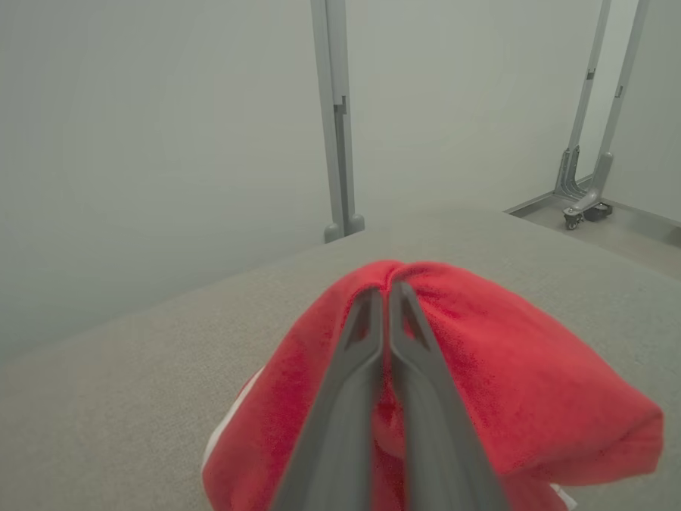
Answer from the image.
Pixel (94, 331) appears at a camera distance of forty-two centimetres.
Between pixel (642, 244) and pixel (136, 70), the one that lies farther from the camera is pixel (642, 244).
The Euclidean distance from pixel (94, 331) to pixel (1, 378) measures eight centimetres.
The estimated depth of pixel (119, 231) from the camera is sixty-four centimetres.
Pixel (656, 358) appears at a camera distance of twenty-nine centimetres.
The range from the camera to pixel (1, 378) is thirty-five centimetres.
